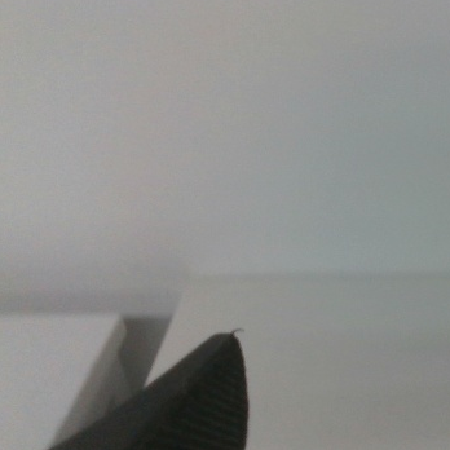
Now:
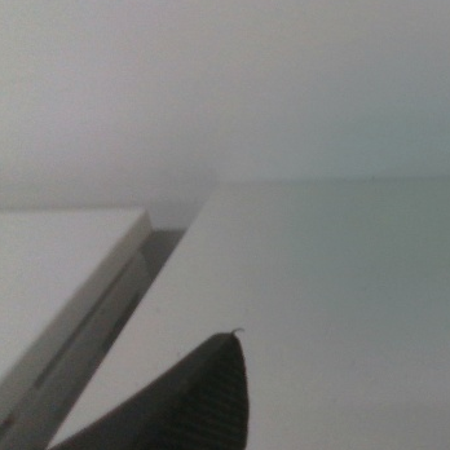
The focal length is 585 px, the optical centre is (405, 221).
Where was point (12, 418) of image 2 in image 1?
out of view
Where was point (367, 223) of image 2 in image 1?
[336, 334]
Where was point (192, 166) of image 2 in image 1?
[165, 262]
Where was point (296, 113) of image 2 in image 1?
[269, 218]
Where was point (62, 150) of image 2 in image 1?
[36, 247]
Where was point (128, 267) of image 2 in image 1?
[106, 374]
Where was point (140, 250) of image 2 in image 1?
[116, 350]
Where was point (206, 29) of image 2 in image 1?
[180, 146]
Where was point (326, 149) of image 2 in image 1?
[297, 249]
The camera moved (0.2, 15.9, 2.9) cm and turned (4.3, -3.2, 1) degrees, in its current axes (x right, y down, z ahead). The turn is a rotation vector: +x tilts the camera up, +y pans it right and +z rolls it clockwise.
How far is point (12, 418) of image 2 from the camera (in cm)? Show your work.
Match in image 1: out of view, so can't triangulate
Estimated depth ~ 39.0 cm
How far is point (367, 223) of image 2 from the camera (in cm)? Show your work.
Match in image 1: (336, 334)
Lens distortion: small
Without the rotation = (336, 334) rotated by (-4.3, 3.2, -1) degrees = (370, 381)
Parallax in y = 381 - 223 = 158 px
Pixels from centre = 381 - 221 = 160 px
Depth = (focal length * move down - pixels from centre * move ahead) / parallax = (585 * 15.9 - 160 * 2.9) / 158 = (9301.5 - 464) / 158 = 8837.5 / 158 = 55.9 cm
